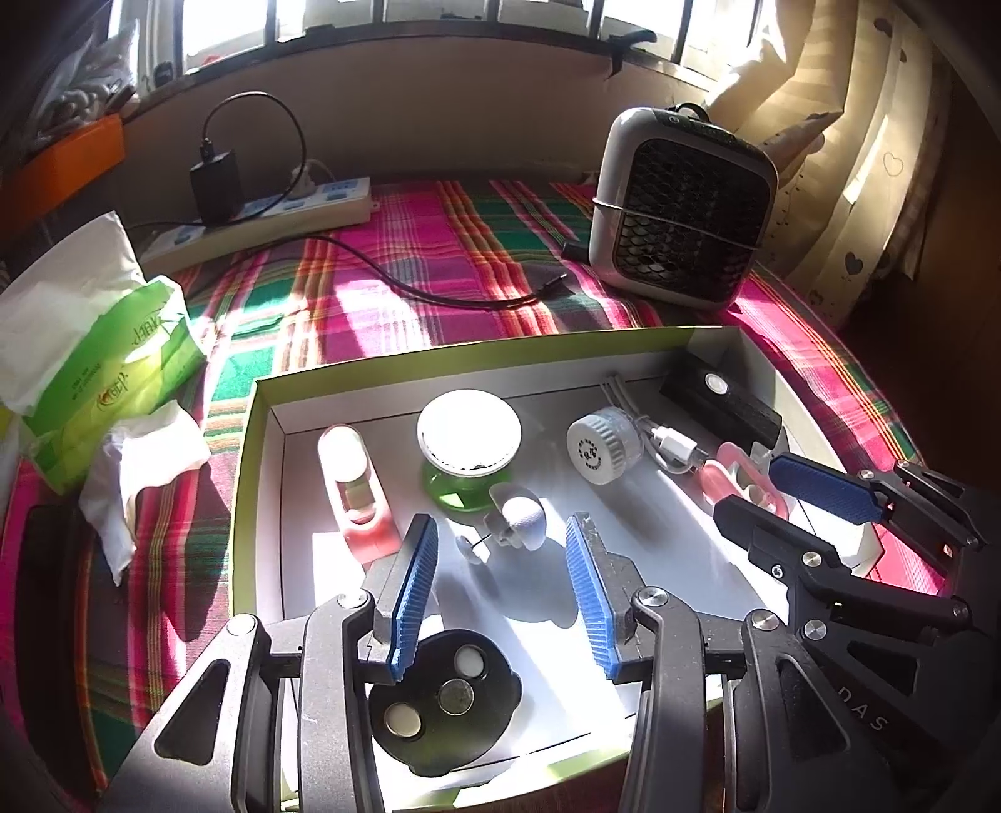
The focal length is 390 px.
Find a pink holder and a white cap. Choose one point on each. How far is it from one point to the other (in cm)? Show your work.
Pink holder: at (717, 478), depth: about 14.6 cm
White cap: at (602, 441), depth: about 13.6 cm
Gap across the image: about 5.9 cm
Depth gap = 14.6 - 13.6 = 1.0 cm
Total distance = sqrt(gap across the image^2 + depth gap^2) = sqrt(5.9^2 + 1.0^2) = 6.0 cm
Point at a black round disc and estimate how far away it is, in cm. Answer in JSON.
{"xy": [463, 710], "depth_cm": 7.9}
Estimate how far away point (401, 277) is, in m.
0.24
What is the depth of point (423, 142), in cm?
38.4
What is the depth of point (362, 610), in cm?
7.3
